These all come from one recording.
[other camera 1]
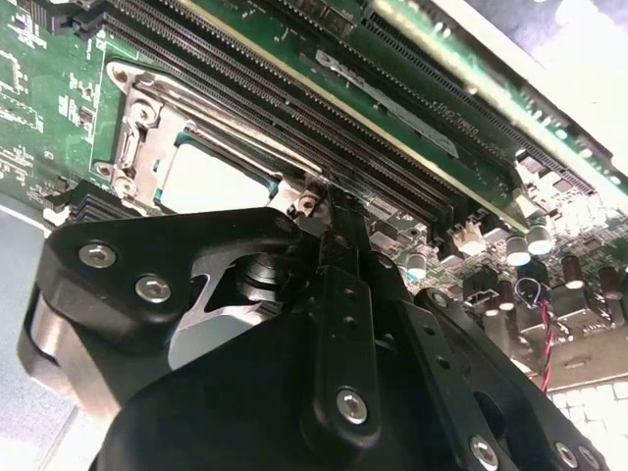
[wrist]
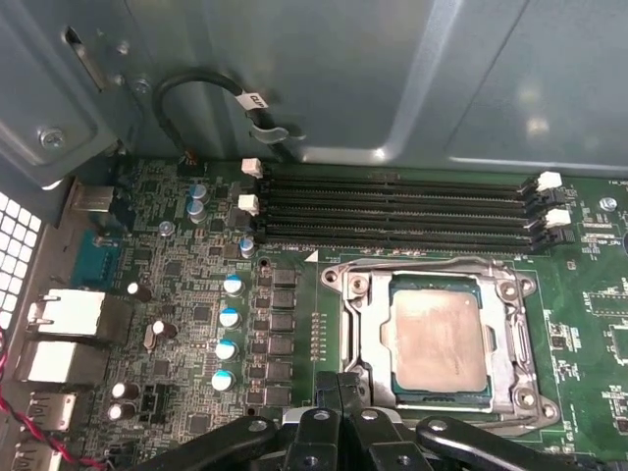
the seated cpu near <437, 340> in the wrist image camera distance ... 16.8 cm
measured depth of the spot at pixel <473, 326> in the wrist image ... 17.1 cm
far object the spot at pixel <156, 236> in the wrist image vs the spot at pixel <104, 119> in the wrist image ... The spot at pixel <156, 236> in the wrist image
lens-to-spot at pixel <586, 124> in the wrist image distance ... 17.5 cm
